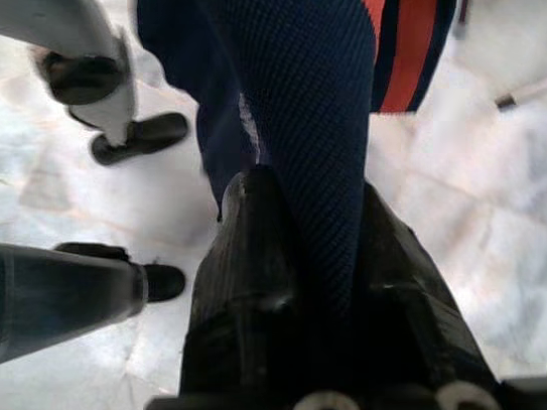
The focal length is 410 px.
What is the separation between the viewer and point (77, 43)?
0.381m

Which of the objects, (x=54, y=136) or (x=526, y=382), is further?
(x=54, y=136)

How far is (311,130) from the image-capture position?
0.200ft

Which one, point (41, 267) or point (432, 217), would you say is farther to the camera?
point (432, 217)

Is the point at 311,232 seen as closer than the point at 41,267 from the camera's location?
Yes

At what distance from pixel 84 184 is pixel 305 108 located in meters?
0.808

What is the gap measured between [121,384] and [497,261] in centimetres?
78.1

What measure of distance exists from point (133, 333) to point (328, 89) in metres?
0.778

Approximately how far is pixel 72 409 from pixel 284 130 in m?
0.838

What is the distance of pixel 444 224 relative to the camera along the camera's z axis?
33.62 inches

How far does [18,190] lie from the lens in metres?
0.767

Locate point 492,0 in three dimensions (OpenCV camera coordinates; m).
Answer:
(0.513, -0.480, 0.937)

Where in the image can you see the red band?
[408,30]

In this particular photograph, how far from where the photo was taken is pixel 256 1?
59 millimetres

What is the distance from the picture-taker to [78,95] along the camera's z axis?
436 millimetres

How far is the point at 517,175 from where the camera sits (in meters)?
0.885

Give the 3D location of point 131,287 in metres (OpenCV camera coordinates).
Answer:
(-0.144, 0.083, 0.411)

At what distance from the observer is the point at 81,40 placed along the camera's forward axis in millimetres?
379
